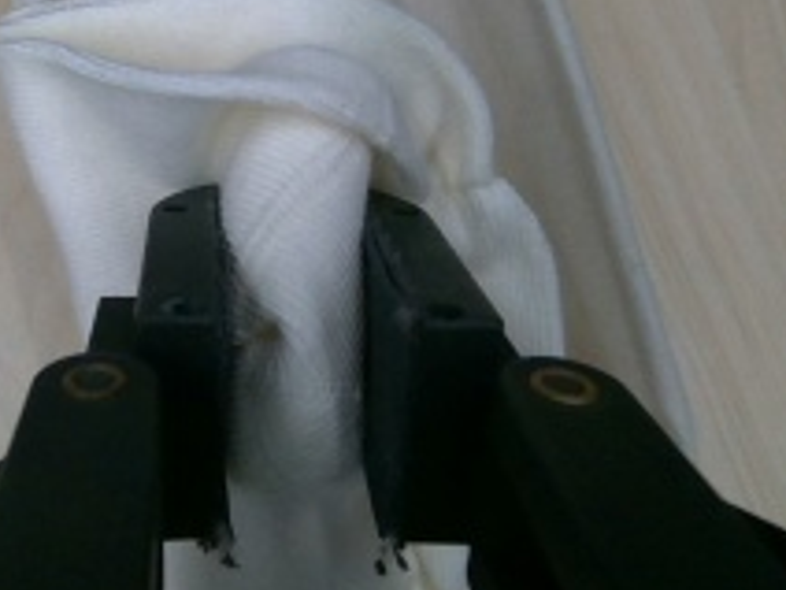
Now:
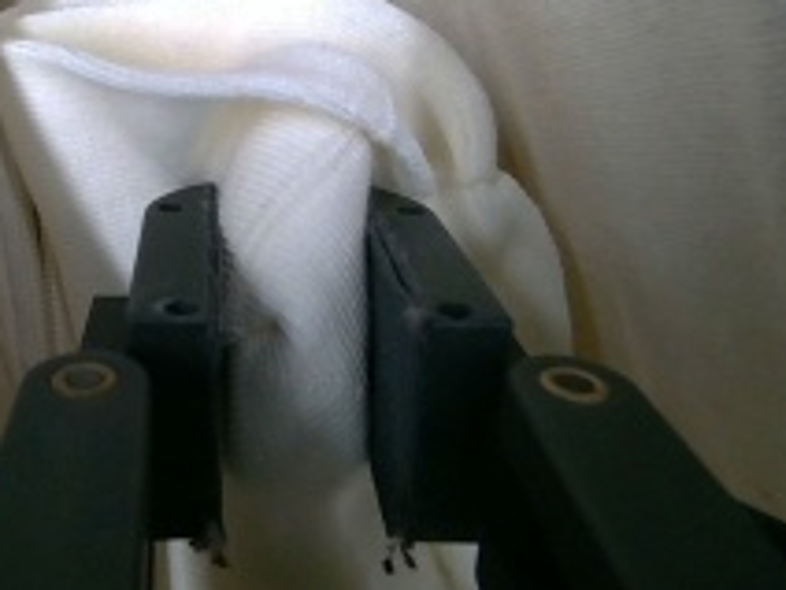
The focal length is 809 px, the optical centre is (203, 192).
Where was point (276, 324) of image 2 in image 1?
moved
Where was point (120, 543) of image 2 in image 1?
on the gripper
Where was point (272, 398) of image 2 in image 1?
moved
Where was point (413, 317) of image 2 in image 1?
on the gripper
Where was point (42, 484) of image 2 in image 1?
on the gripper
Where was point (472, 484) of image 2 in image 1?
on the gripper
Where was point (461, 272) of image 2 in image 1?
on the gripper
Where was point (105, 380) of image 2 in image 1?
on the gripper
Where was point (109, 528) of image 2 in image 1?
on the gripper
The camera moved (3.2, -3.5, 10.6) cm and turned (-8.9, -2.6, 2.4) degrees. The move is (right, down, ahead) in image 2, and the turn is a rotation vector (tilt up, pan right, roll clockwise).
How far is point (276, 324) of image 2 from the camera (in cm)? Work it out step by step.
Same point in image 1: it moved, so can't triangulate
Estimated depth ≈ 8.6 cm
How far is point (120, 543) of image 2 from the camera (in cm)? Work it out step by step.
Same point in image 1: it moves with the camera, so can't triangulate
Estimated depth ≈ 5.0 cm
